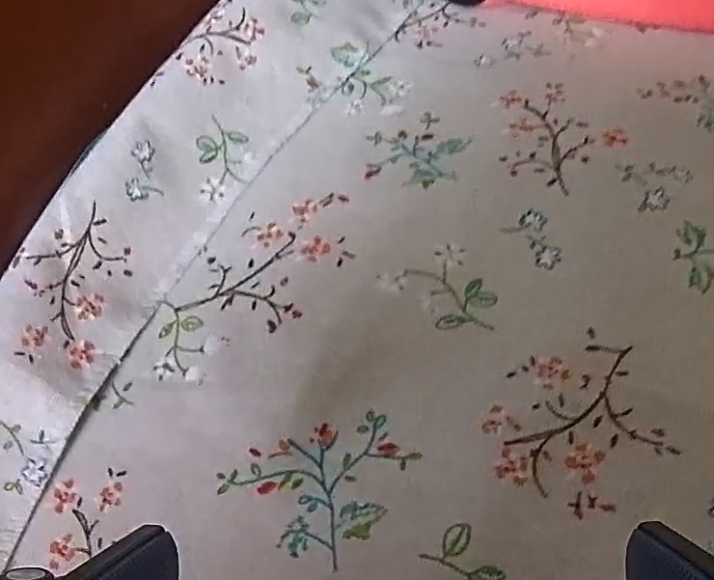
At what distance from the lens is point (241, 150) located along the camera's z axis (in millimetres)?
284

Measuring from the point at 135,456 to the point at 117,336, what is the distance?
4.5 cm

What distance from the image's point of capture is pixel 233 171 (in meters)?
0.279

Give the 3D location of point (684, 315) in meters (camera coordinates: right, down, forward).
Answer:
(0.102, 0.006, 0.210)

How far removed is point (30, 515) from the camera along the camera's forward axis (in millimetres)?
209

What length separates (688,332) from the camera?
206 mm

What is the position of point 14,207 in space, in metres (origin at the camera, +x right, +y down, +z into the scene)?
(-0.125, -0.032, 0.241)

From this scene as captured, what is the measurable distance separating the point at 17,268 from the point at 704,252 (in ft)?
0.767

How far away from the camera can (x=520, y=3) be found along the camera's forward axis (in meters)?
0.326

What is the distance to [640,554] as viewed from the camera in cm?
12.4

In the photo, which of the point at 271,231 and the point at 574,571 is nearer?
the point at 574,571

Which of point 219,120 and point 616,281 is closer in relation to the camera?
point 616,281

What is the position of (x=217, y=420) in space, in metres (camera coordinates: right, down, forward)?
(-0.043, 0.040, 0.217)

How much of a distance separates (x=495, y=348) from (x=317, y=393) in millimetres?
55

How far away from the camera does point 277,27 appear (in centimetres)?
29.5

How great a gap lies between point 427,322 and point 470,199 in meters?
0.053

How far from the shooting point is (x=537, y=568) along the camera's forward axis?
0.572ft

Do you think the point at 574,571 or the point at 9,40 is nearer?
the point at 574,571

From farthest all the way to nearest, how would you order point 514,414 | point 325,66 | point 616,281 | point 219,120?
point 325,66 → point 219,120 → point 616,281 → point 514,414

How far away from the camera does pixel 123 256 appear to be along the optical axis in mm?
253

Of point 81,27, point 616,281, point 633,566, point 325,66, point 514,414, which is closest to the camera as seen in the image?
point 633,566

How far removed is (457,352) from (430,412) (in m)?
0.021

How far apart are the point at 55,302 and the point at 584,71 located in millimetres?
227
